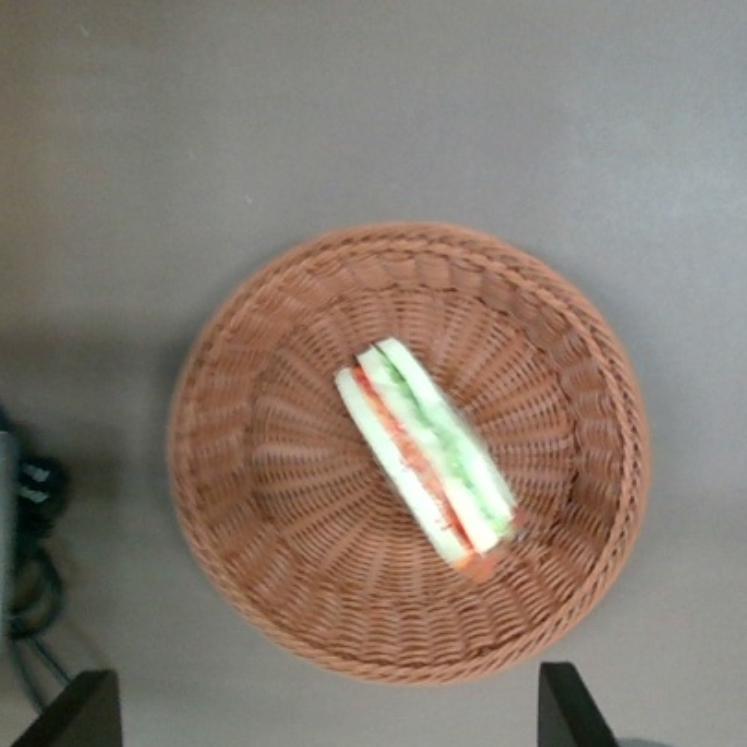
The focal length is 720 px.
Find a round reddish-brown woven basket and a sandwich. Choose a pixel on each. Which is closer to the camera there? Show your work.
Round reddish-brown woven basket: at (255, 519), depth ≈ 48.6 cm
Sandwich: at (425, 456), depth ≈ 39.4 cm
Comparison: 39.4 < 48.6
Closer: sandwich
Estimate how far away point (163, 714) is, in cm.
55.2
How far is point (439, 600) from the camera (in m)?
0.500
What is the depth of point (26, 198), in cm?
45.8
